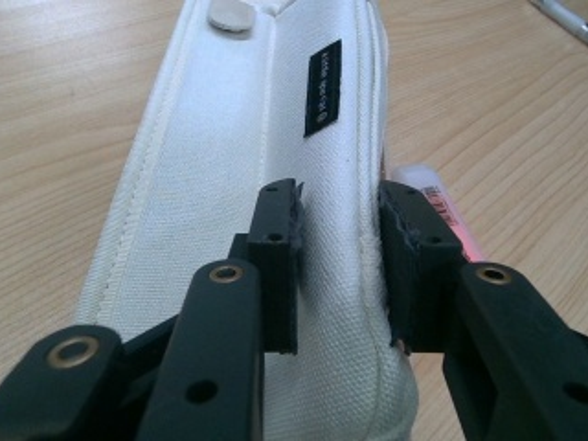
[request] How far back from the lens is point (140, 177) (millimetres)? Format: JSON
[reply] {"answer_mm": 180}
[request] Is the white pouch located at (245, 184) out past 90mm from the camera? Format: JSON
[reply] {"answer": true}
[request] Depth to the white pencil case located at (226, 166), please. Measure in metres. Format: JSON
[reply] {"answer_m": 0.186}
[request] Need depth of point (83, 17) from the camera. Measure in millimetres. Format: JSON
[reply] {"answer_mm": 235}
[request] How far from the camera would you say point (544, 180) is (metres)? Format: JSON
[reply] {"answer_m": 0.232}
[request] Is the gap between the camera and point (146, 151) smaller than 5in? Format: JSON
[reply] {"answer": false}
